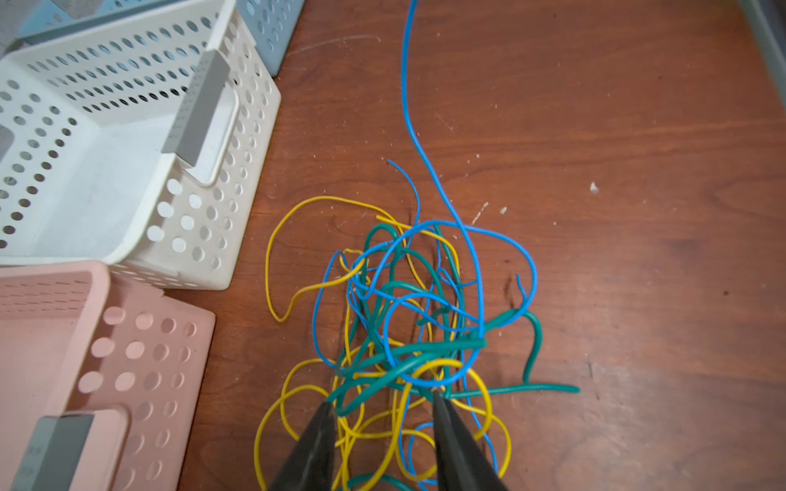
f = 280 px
For the fingertips to be even with the pink basket at (105,346), the arm must advance 3.6 centimetres.
Distance from the claw tips to the blue basket at (268,16) is estimated at 33.0 centimetres.
To reach the pink basket at (105,346), the hand has to go left.
Along where the gripper points, the separation between its tips and the white basket at (110,200) is 21.4 centimetres.
For the fingers to line up with the white basket at (110,200), the hand should shift 28.6 centimetres left.
